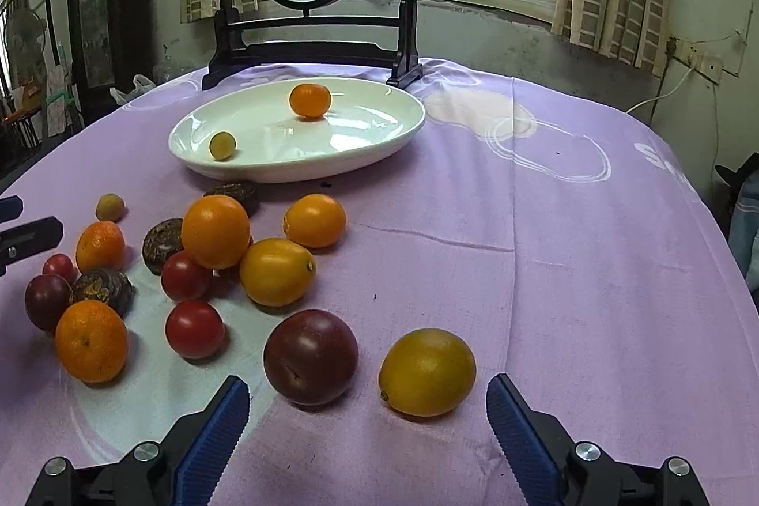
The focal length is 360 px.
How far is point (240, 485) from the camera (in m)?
0.126
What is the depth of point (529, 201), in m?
0.266
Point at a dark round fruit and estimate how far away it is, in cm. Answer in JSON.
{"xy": [310, 351], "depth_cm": 13.8}
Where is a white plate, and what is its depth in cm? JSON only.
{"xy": [372, 117], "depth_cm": 35.8}
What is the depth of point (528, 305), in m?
0.194
